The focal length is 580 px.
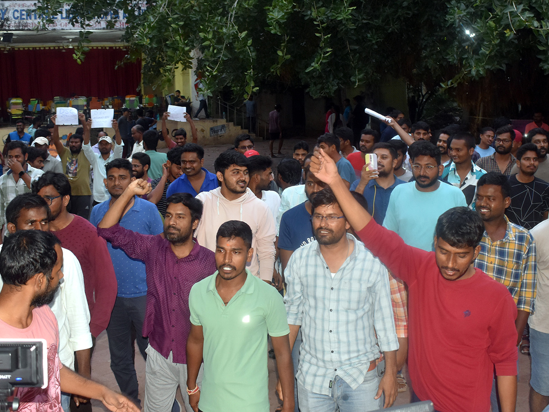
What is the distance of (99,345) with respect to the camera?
227 inches

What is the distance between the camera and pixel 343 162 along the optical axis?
6246 millimetres

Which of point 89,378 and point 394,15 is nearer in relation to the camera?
point 89,378

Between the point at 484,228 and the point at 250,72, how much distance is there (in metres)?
4.47

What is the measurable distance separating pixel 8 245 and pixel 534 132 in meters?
6.05

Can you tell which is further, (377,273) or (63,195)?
(63,195)

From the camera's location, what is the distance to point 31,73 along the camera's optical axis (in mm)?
23547

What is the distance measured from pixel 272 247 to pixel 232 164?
0.75 m

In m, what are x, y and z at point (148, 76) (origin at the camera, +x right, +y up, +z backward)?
(-1.65, 1.69, -7.54)

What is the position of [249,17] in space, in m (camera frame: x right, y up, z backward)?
(-0.31, 2.32, -7.10)

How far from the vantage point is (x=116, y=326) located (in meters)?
4.37

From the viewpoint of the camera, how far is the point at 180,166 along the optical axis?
6691 mm

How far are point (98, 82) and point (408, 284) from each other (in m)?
23.9

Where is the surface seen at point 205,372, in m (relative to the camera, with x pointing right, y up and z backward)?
(-0.38, -0.93, -3.20)

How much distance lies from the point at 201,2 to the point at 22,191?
122 inches

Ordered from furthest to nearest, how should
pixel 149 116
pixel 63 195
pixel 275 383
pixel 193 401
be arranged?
pixel 149 116, pixel 275 383, pixel 63 195, pixel 193 401

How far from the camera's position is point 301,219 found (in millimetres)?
4172

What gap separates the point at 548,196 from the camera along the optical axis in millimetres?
5203

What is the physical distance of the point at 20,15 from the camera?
19828mm

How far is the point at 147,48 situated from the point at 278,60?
1.64 meters

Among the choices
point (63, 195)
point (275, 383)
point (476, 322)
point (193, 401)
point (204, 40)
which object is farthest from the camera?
point (204, 40)

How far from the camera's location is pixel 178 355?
3641 millimetres
